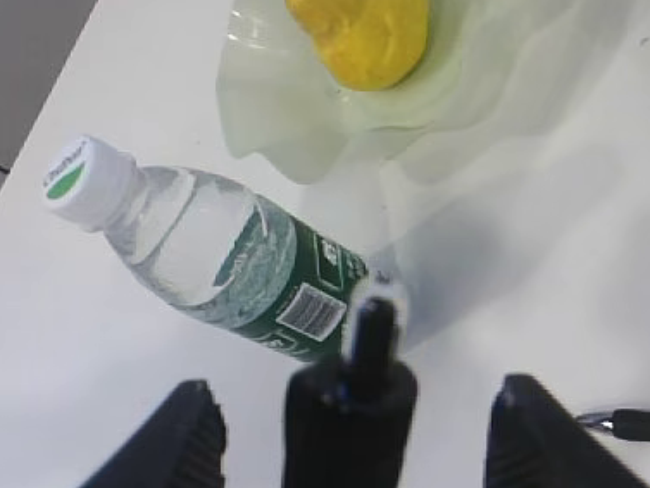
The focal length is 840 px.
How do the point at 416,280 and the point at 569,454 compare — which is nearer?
the point at 569,454

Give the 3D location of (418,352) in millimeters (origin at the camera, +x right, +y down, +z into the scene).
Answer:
(45, 52, 404)

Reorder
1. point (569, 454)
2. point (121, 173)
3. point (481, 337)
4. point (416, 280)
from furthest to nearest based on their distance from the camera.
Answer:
point (416, 280)
point (481, 337)
point (121, 173)
point (569, 454)

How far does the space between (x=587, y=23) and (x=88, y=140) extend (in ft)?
0.813

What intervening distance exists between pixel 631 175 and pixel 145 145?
0.397m

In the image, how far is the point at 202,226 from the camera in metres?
0.338

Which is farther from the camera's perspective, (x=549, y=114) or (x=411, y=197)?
(x=411, y=197)

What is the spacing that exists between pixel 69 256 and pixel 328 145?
0.917ft

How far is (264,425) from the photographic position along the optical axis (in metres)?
0.452

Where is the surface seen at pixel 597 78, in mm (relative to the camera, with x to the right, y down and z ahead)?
(129, -78, 396)

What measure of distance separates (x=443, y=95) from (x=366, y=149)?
66 mm

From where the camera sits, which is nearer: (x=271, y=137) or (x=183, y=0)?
(x=271, y=137)

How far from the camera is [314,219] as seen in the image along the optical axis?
48.9 cm

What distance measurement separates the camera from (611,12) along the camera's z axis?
405 mm

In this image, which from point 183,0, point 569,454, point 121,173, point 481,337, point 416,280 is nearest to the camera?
point 569,454

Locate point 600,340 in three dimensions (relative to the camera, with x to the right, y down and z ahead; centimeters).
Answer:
(11.3, 4.0, 34.4)

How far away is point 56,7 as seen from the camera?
4.151 feet

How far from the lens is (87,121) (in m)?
0.736

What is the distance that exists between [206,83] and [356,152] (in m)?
0.249

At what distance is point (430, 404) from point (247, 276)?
0.354ft

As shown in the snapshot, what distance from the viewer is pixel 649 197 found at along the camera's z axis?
0.354 meters

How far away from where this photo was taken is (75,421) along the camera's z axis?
572mm

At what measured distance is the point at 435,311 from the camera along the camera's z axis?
40.6cm
